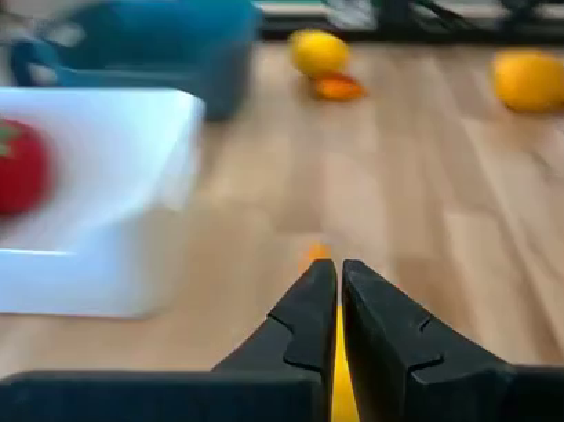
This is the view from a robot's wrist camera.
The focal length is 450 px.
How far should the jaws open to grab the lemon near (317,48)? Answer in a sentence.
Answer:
The physical width of the lemon near (317,48) comes out to 6.2 centimetres.
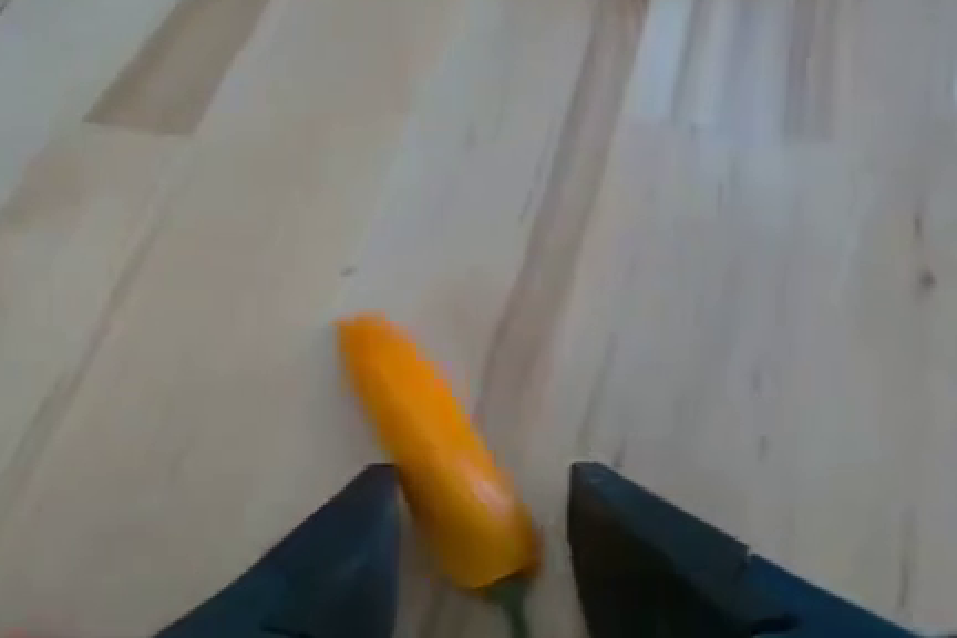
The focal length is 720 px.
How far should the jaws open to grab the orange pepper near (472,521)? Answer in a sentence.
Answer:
The physical width of the orange pepper near (472,521) comes out to 1.4 centimetres.
